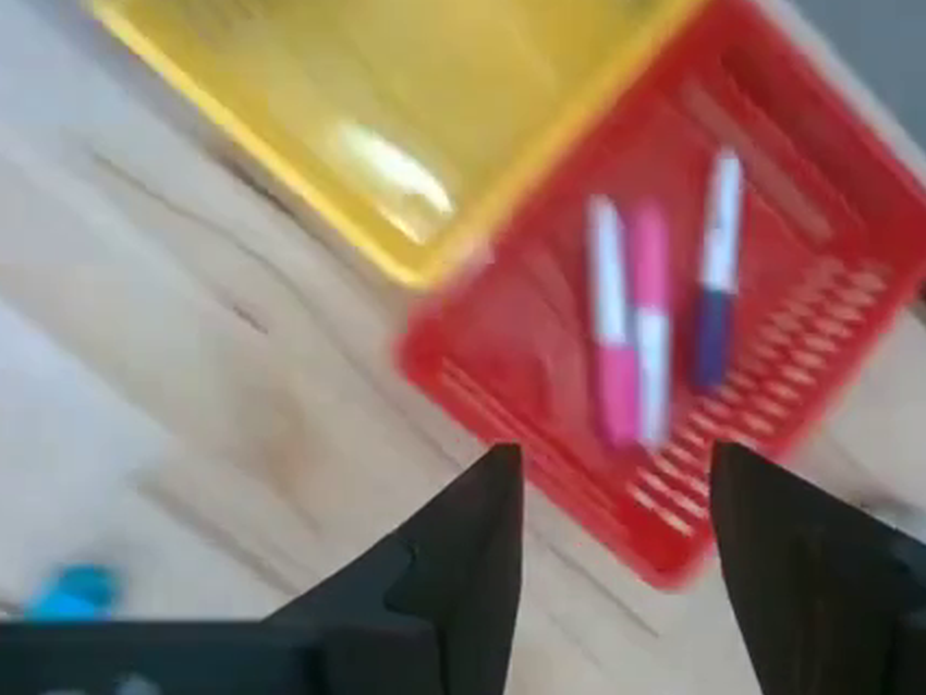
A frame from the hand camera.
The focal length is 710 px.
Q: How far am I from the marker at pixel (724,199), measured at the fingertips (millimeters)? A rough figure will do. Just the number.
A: 175
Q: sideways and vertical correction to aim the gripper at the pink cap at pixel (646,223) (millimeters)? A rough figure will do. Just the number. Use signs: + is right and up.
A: +24, +6
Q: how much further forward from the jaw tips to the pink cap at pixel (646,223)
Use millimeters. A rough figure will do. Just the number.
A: 161
